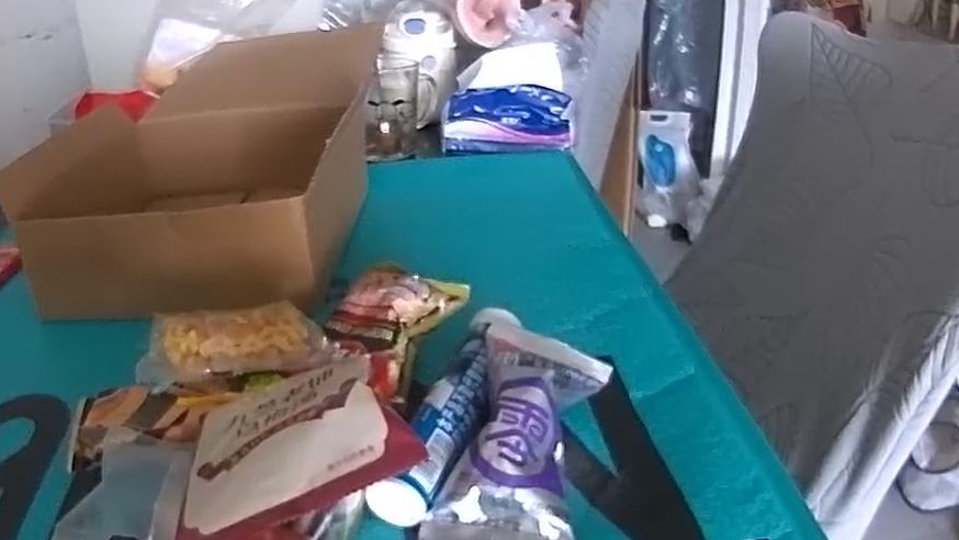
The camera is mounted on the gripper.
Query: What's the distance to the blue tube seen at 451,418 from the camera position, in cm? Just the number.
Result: 31.7
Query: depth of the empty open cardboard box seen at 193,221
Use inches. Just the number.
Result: 15.8
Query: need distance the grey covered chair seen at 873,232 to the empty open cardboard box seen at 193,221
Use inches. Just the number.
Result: 20.4
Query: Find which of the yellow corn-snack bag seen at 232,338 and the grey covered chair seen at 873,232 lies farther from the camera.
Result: grey covered chair
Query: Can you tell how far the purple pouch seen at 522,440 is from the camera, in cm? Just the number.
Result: 29.1
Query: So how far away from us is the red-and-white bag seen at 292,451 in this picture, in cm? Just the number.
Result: 23.5
